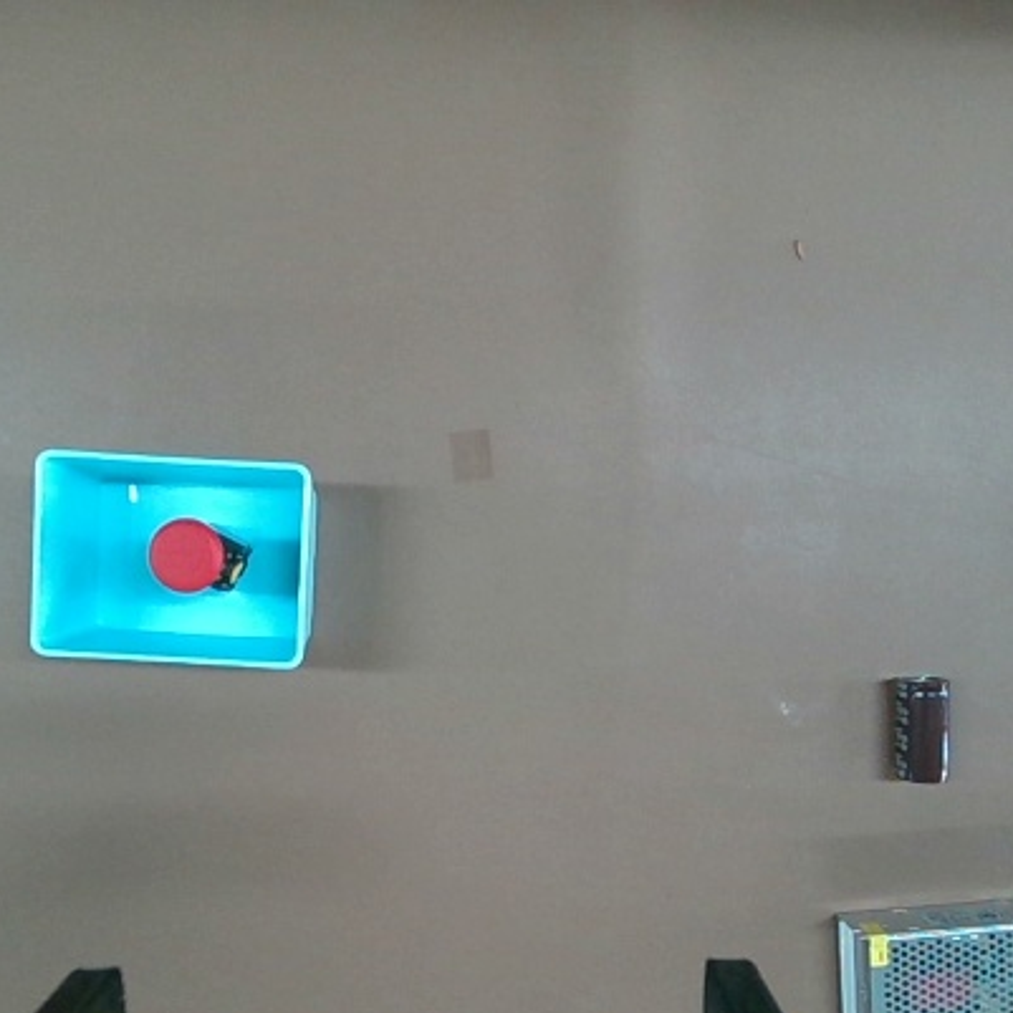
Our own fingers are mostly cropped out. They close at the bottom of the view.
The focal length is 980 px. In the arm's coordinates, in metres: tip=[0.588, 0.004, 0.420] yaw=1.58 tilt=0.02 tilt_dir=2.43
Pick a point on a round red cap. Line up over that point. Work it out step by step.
Round red cap: pixel (185, 549)
Where the gripper would land: (457, 669)
Gap right in the image: about -0.138 m
Gap up in the image: about 0.075 m
Image right, in the arm's axes = (cos(yaw), sin(yaw)) = (cos(1.58), sin(1.58)) = (-0.009, 1.000)
Image up, in the arm's axes = (-sin(yaw), cos(yaw)) = (-1.000, -0.009)
Move = gap right * image right + gap up * image up = -0.138 * (-0.009, 1.000) + 0.075 * (-1.000, -0.009) = (-0.074, -0.139) m
Goal = tip + move = (0.588, 0.004) + (-0.074, -0.139) = (0.514, -0.135) m
Distance to move = sqrt((-0.074)^2 + (-0.139)^2) = 0.157 m
Lined up to begin with (within 0.02 m)? 0.157 >= 0.02, so no
